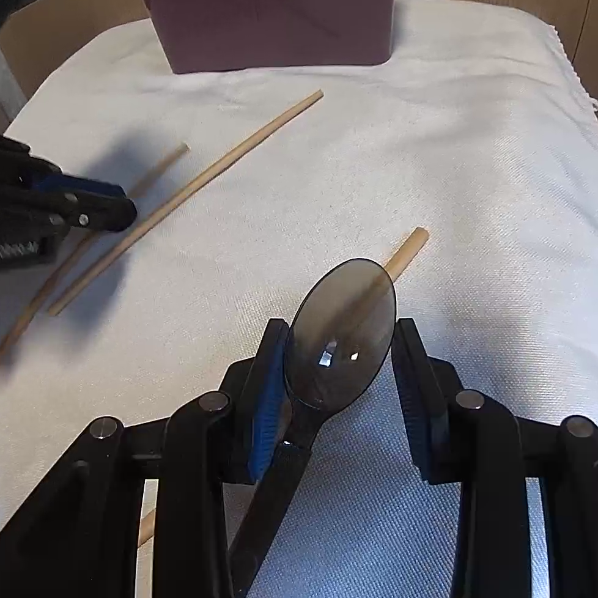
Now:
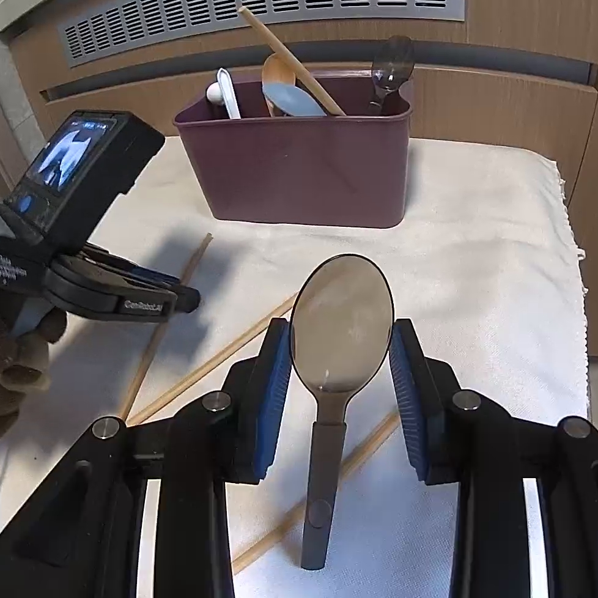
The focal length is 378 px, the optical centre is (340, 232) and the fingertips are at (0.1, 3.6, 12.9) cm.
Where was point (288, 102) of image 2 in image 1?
out of view
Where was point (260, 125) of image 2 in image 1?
out of view
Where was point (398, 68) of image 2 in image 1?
out of view
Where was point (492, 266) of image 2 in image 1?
[498, 95]
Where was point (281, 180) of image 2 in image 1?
[249, 20]
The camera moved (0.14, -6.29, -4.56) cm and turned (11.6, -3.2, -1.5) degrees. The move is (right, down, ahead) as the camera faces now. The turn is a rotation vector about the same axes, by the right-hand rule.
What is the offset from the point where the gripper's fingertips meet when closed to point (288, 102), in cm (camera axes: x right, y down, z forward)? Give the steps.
In image 1: out of view, so can't triangulate
Depth by eye ≈ 27.6 cm
Right of the camera ≈ -4.0 cm
Down from the camera ≈ -10.0 cm
Offset = (right, down, depth) - fingertips = (-4.0, -10.0, 27.6) - (0.1, 3.6, 12.9) = (-4.1, -13.6, 14.7) cm
Is that point where the fingertips would close? no
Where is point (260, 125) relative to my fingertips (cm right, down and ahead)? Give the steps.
In image 1: out of view, so can't triangulate
Depth by eye ≈ 26.2 cm
Right of the camera ≈ -5.8 cm
Down from the camera ≈ -7.8 cm
Offset = (right, down, depth) - fingertips = (-5.8, -7.8, 26.2) - (0.1, 3.6, 12.9) = (-5.9, -11.4, 13.3) cm
Is that point where the fingertips would close? no
